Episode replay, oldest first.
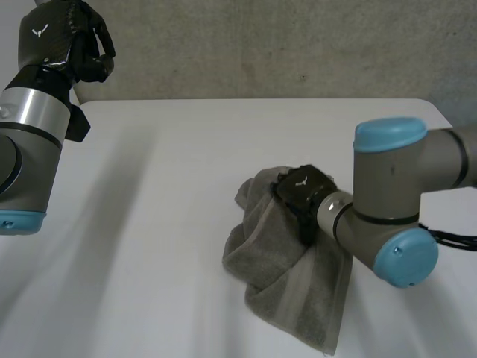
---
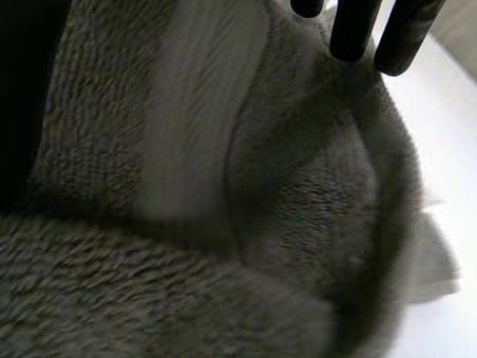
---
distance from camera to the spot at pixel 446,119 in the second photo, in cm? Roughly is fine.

~46 cm.

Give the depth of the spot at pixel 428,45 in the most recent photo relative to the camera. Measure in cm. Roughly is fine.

~55 cm.

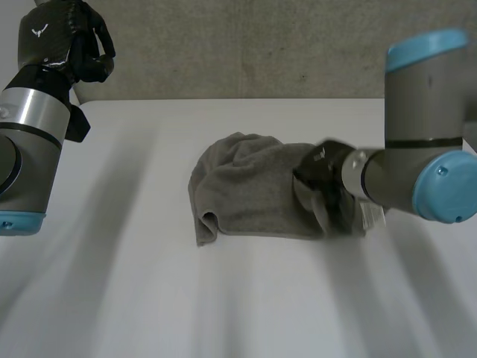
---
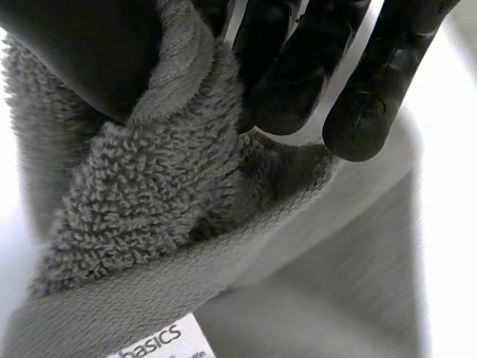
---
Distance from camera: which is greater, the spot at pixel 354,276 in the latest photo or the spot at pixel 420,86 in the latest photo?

The spot at pixel 420,86 in the latest photo.

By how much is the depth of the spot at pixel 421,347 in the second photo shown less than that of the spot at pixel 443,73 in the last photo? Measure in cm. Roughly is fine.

21 cm.

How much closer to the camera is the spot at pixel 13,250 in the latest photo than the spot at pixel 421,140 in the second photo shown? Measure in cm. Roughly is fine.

13 cm.

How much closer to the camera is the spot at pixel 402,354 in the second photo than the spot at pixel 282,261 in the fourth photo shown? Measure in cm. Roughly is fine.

5 cm.

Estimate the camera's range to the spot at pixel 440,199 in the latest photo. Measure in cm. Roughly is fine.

~42 cm.

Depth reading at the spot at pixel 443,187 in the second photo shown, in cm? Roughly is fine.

~40 cm.

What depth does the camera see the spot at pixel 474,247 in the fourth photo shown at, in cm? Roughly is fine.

~42 cm.

